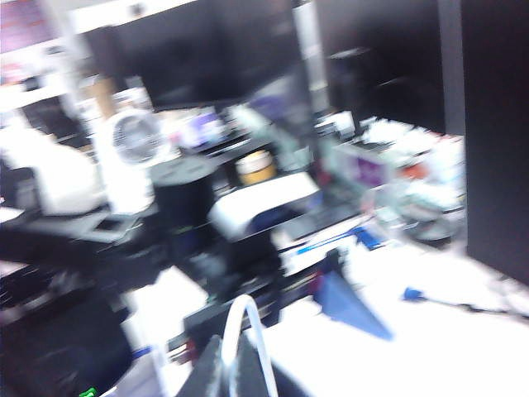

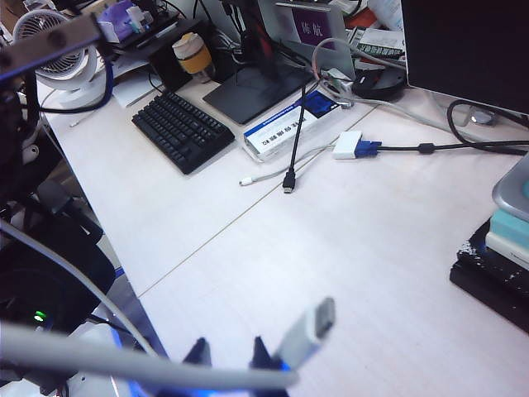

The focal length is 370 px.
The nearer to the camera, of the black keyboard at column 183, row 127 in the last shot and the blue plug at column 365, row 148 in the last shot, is the blue plug.
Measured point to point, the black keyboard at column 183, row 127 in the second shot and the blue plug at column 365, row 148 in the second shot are 0.442 metres apart.
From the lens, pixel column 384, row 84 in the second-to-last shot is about 0.882 metres away.
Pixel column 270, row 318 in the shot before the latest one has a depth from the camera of 0.289 metres.
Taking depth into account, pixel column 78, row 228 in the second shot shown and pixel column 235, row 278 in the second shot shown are 1.096 metres apart.
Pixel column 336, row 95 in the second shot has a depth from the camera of 0.780 metres.
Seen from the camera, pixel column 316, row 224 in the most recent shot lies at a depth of 0.577 metres.
